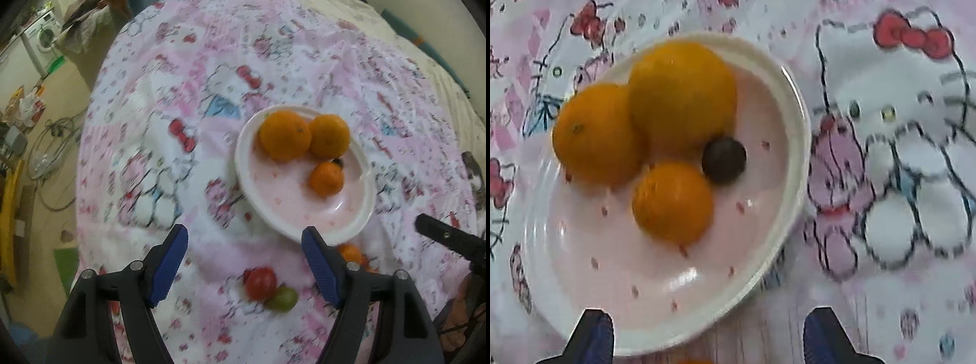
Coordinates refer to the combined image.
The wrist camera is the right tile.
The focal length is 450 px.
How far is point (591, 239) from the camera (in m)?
0.28
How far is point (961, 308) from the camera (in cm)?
15.0
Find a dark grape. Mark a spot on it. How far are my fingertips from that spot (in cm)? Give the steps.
Where the fingertips would meet: at (711, 330), depth: about 12.9 cm
Dark grape: at (723, 159), depth: about 23.6 cm
Ahead = object depth - fingertip depth = 23.6 - 12.9 = 10.7 cm
Right of the fingertips: about 0.7 cm
Down from the fingertips: about -6.1 cm
Straight-line distance = sqrt(ahead^2 + right^2 + down^2) = sqrt(10.7^2 + 0.7^2 + (-6.1)^2) = 12.3 cm
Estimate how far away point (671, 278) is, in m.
0.24
